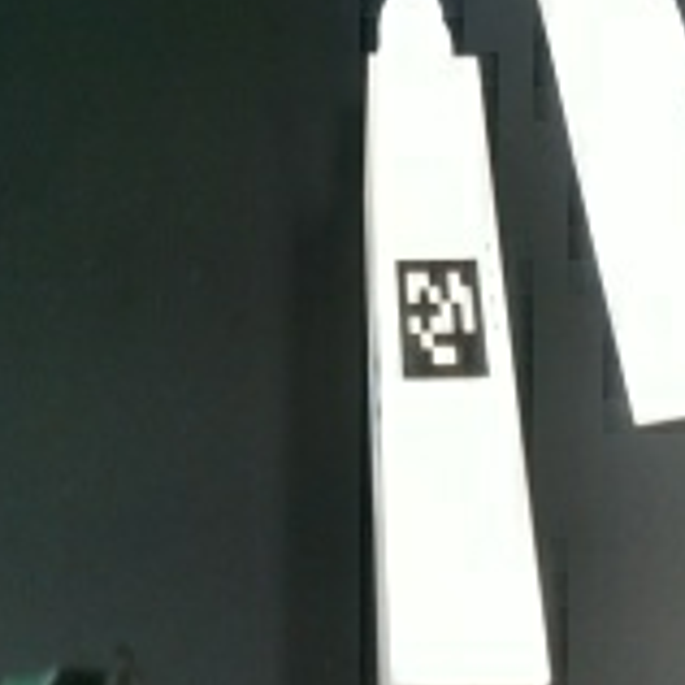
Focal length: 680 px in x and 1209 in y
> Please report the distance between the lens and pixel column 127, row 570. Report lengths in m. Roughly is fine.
0.17 metres
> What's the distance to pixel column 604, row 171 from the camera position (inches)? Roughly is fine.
8 inches
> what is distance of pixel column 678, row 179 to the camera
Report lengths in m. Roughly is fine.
0.21 metres
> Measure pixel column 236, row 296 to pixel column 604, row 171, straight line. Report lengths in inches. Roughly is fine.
5 inches
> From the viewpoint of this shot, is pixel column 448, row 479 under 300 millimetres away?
yes
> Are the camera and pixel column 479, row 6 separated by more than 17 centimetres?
yes
